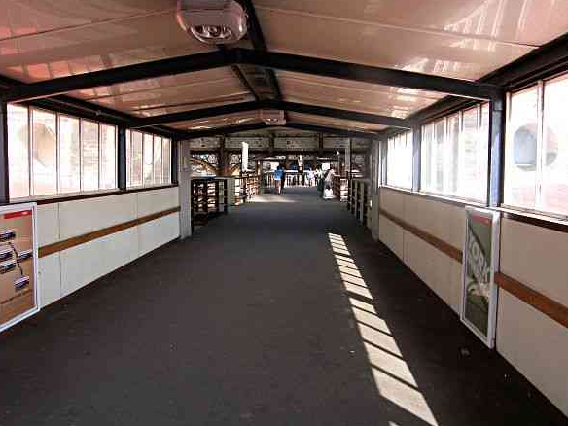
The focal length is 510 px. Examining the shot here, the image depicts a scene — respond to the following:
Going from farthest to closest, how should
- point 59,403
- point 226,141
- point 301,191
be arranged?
point 301,191 > point 226,141 > point 59,403

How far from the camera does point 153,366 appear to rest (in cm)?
406

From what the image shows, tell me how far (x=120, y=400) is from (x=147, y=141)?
7.72 metres

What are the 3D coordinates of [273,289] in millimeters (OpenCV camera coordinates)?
(-136, 1020, 6783)

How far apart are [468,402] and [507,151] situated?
2406 mm

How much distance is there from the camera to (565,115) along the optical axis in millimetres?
3811

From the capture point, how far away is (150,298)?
20.8 feet

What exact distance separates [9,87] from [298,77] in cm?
347

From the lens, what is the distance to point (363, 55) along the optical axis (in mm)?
5051

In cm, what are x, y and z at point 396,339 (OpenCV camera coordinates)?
(106, 119, 478)

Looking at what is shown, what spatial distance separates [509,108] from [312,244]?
6478 mm

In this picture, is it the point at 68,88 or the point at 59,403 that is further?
the point at 68,88

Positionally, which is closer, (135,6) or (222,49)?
(135,6)

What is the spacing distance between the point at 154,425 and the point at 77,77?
152 inches

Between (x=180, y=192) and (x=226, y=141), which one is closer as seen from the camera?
(x=180, y=192)

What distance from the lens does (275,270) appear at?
804 cm

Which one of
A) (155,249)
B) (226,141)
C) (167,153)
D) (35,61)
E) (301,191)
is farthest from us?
(301,191)

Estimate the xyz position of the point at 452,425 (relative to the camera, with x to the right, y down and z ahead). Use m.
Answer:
(1.04, 1.31, 3.14)

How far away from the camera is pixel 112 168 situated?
8714mm

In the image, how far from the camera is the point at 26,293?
528 cm

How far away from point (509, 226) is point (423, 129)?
4.64 m

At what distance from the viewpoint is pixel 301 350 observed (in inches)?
175

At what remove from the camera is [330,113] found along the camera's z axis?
8.98 m
